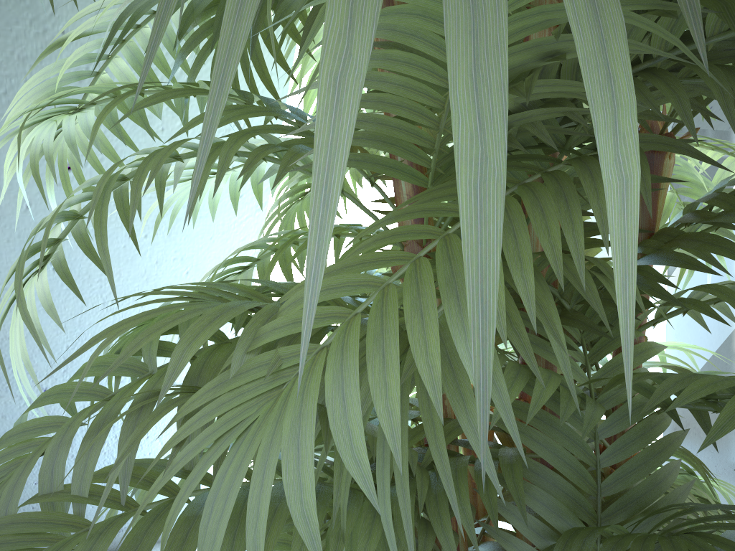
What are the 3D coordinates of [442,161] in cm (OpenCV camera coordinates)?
(5, -7, 42)

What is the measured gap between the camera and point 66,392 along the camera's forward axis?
400 millimetres

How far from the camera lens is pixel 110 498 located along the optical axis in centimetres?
35

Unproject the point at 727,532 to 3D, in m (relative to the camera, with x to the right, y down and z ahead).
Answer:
(0.24, 0.17, 0.42)

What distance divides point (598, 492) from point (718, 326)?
1439mm

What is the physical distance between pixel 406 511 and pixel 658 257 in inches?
10.1

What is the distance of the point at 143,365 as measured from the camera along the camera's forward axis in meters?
0.41

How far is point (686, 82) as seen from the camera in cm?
38

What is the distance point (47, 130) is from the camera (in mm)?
570

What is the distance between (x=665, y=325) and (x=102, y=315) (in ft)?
4.91

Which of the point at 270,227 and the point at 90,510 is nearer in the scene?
the point at 270,227

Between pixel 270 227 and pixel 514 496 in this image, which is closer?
pixel 514 496

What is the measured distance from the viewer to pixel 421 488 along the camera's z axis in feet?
1.35

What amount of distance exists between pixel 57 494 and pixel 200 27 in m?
0.42

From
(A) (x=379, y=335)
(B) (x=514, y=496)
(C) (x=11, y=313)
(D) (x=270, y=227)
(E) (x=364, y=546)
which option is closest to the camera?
(A) (x=379, y=335)

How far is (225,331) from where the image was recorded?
1.67 meters

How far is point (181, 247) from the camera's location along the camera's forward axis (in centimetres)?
144

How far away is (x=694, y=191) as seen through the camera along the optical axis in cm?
75

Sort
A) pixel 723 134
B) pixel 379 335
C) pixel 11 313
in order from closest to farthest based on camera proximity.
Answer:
pixel 379 335, pixel 11 313, pixel 723 134

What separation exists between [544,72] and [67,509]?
1.28 ft

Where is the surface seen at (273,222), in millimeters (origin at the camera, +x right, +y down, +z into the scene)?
(-107, -61, 727)

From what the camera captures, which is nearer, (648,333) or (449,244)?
(449,244)

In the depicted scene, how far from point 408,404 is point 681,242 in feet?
0.77
